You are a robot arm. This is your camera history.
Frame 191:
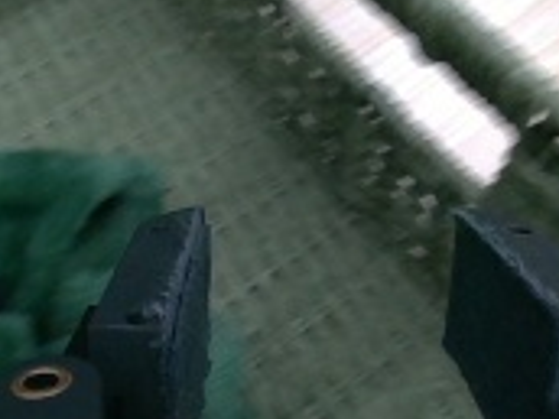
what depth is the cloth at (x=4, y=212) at approx. 212 millimetres
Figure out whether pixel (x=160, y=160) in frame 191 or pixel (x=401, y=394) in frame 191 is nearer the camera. pixel (x=401, y=394) in frame 191
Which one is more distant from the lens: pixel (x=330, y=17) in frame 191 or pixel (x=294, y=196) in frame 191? pixel (x=330, y=17) in frame 191
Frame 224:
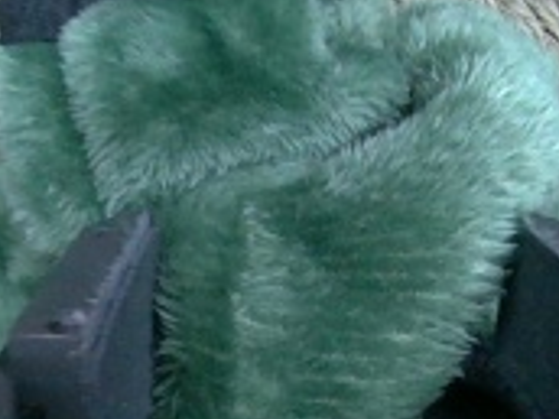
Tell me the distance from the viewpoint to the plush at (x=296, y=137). approx. 110 millimetres
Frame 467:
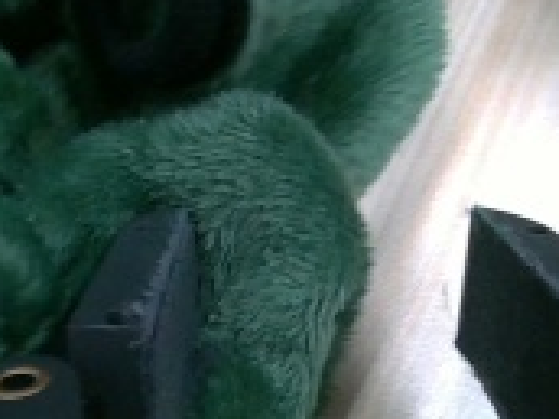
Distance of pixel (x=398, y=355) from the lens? approx. 125 millimetres
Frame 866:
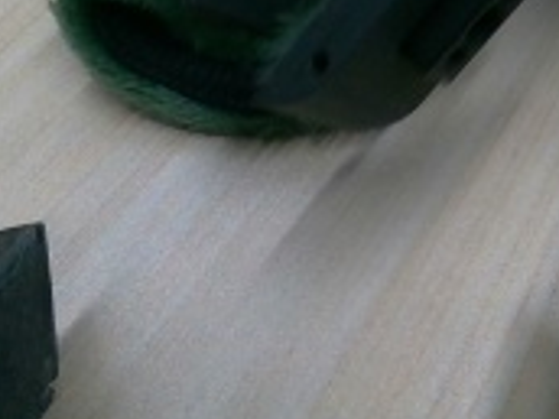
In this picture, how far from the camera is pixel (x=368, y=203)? approx. 116 millimetres
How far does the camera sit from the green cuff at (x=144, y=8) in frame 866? approx. 114 millimetres
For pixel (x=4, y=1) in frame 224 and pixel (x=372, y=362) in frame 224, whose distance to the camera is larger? pixel (x=4, y=1) in frame 224
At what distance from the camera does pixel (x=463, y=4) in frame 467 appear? approx. 170 millimetres
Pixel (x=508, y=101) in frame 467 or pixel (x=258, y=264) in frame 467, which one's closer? pixel (x=258, y=264) in frame 467
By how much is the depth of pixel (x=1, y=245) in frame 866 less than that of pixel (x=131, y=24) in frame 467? 33 millimetres
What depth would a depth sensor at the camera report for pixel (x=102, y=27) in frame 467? approx. 114 millimetres
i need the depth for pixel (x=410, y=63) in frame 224 approx. 99 millimetres
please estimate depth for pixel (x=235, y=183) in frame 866 approx. 118 millimetres
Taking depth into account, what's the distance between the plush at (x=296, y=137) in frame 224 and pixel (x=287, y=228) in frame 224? approx. 15 millimetres
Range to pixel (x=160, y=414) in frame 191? approx. 75 millimetres
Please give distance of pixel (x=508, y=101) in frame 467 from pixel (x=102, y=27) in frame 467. approx. 90 millimetres
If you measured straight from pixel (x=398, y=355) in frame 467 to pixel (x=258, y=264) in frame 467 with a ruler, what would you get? approx. 46 millimetres
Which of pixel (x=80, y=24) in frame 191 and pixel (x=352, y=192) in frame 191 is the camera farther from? pixel (x=80, y=24) in frame 191
